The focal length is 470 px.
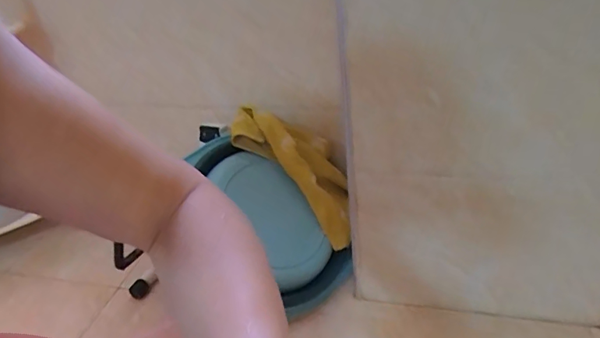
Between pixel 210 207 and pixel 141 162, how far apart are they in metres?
0.054

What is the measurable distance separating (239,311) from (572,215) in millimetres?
614

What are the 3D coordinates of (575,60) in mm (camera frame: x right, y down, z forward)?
(330, -130, 560)

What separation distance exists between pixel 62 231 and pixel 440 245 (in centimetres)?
80.9

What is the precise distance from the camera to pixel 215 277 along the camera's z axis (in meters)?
0.273

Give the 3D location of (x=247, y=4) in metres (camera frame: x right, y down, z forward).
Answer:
(-0.100, -0.313, 0.888)

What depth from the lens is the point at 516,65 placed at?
23.16 inches

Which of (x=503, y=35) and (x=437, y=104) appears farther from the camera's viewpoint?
(x=437, y=104)

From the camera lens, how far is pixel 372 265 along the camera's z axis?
33.47 inches

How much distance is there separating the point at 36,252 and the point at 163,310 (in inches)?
13.42

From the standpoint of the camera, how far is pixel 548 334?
2.567 ft

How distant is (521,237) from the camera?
0.735 meters

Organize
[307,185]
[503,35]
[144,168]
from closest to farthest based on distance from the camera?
1. [144,168]
2. [503,35]
3. [307,185]

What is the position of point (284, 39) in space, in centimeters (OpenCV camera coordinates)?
(-2.9, -24.7, 89.0)

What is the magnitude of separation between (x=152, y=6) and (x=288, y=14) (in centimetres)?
29.6

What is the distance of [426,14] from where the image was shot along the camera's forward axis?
1.780ft

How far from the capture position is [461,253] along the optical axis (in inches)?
30.41

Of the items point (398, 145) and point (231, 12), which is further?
point (231, 12)

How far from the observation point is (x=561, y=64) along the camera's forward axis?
1.881 ft

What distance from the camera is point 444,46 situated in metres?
0.574

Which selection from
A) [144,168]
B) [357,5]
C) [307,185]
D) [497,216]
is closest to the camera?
[144,168]

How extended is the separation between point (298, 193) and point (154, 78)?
0.411 m

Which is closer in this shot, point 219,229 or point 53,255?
point 219,229
